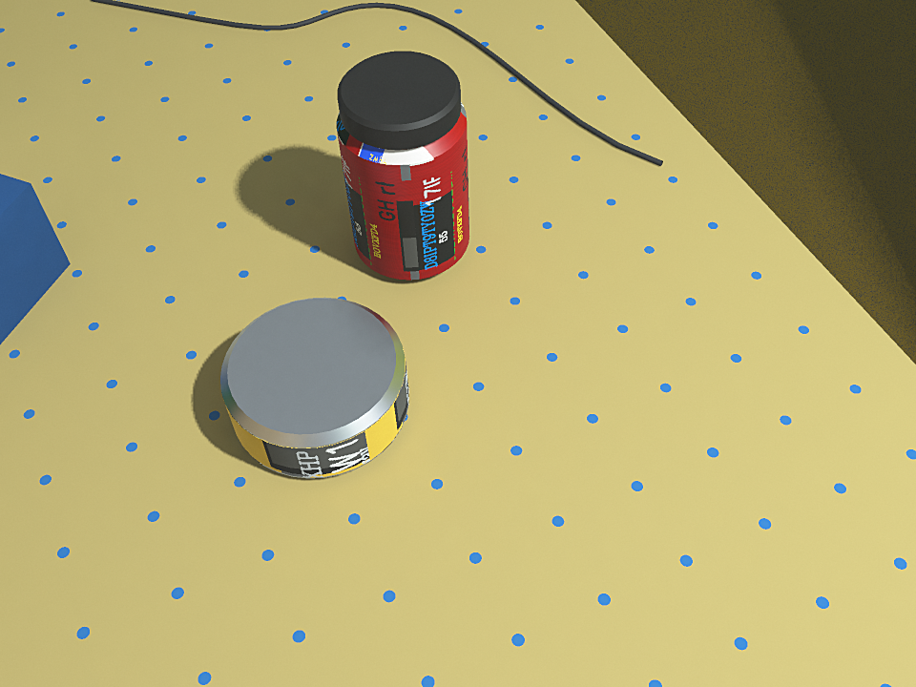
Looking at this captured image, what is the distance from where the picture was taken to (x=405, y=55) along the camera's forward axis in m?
0.483

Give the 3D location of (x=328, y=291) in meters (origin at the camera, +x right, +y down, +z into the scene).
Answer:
(-0.068, -0.027, 0.534)

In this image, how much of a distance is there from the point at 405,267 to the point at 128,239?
0.162 meters

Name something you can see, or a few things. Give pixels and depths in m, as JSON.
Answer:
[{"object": "jar", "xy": [405, 163], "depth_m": 0.466}]

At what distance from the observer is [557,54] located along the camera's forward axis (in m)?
0.651

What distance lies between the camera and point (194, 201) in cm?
57.8

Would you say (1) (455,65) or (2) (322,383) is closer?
(2) (322,383)

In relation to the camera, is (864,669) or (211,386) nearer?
(864,669)

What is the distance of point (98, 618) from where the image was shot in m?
0.427

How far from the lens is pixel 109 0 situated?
0.696 m

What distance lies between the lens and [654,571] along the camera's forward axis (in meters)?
0.434

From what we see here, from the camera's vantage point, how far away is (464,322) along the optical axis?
51.9 cm

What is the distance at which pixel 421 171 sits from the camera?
0.471m

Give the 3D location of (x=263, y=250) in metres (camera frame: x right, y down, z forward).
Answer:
(-0.106, -0.051, 0.554)

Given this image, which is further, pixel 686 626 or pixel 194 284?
pixel 194 284

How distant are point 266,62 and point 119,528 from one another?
1.094 feet

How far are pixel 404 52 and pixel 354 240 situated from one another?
0.105 meters

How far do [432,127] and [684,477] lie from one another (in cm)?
19.6
